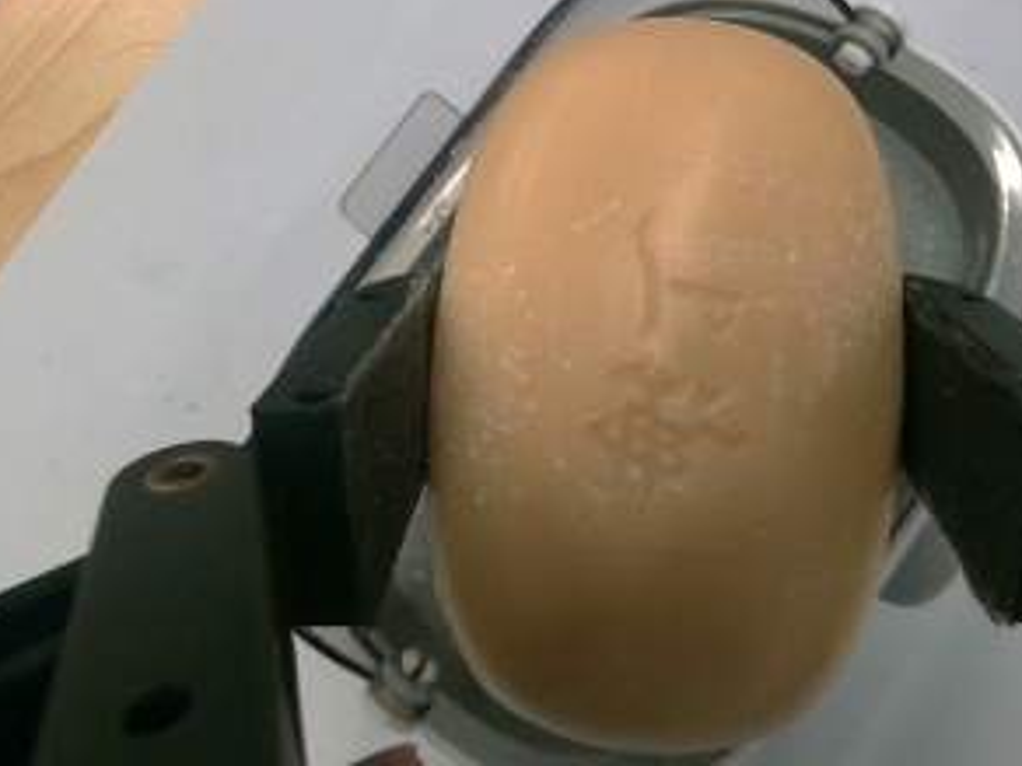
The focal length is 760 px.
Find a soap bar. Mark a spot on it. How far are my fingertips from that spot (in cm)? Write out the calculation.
Where the fingertips would meet: pixel (646, 313), depth ≈ 10.8 cm
Soap bar: pixel (666, 410), depth ≈ 7.7 cm
Forward = object depth - fingertip depth = 7.7 - 10.8 = -3.1 cm
Right of the fingertips ≈ 0.1 cm
Down from the fingertips ≈ 1.1 cm
Distance = √(forward² + right² + down²) = √((-3.1)² + 0.1² + 1.1²) = 3.3 cm
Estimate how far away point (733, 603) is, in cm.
8.0
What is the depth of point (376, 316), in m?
0.086
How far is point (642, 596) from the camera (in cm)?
7.9
